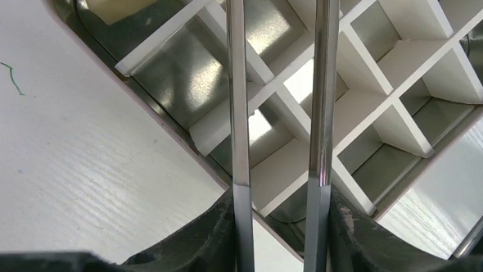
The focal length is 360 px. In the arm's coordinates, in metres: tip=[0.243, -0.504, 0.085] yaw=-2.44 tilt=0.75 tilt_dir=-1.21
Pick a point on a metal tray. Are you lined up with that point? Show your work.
Metal tray: at (437, 45)
Going straight down, the gripper lands at: (250, 155)
Gap right in the picture: about 0.091 m
Gap up in the picture: about 0.062 m
Picture right, in the arm's axes = (cos(yaw), sin(yaw)) = (cos(-2.44), sin(-2.44)) = (-0.764, -0.645)
Picture up, in the arm's axes = (-sin(yaw), cos(yaw)) = (0.645, -0.764)
Move = gap right * picture right + gap up * picture up = 0.091 * (-0.764, -0.645) + 0.062 * (0.645, -0.764) = (-0.030, -0.106) m
New position = tip + move = (0.243, -0.504) + (-0.030, -0.106) = (0.213, -0.610) m
Length of the move = sqrt((-0.030)^2 + (-0.106)^2) = 0.110 m
Lined up (within 0.02 m)? 0.110 >= 0.02, so no
